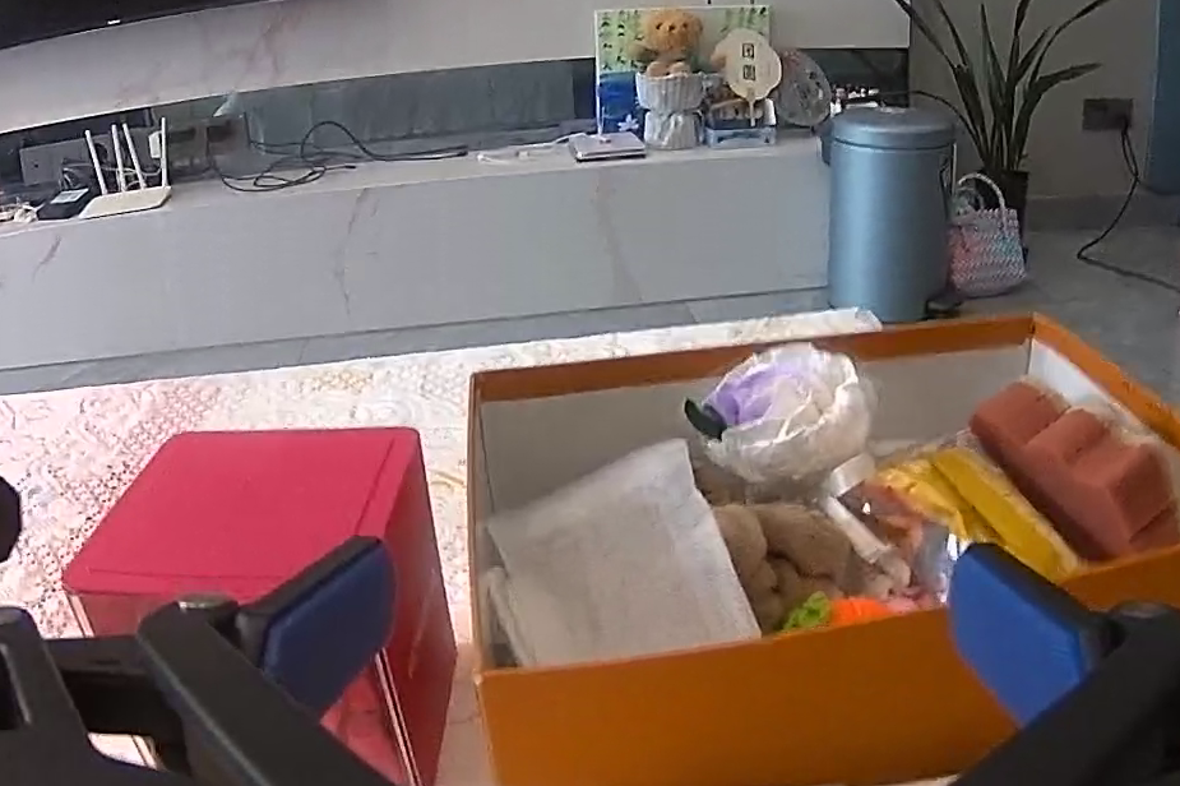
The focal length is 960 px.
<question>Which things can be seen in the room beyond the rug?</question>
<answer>There is a white router with antennas, some black cables, a teddy bear, a fan-shaped ornament, a pedal bin, a woven bag and a potted plant.</answer>
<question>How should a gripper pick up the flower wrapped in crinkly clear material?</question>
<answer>Grip it gently by the stem so that the bloom and its wrapping aren't crushed.</answer>
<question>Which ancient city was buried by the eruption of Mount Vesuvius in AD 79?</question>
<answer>Pompeii</answer>
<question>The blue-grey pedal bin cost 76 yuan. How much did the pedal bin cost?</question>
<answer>The pedal bin cost 76 yuan.</answer>
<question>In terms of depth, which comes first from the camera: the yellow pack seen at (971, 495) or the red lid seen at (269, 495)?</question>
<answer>The red lid</answer>
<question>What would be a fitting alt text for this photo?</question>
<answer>A gripper with blue-padded jaws faces an open orange box of assorted items beside a red box on a patterned rug.</answer>
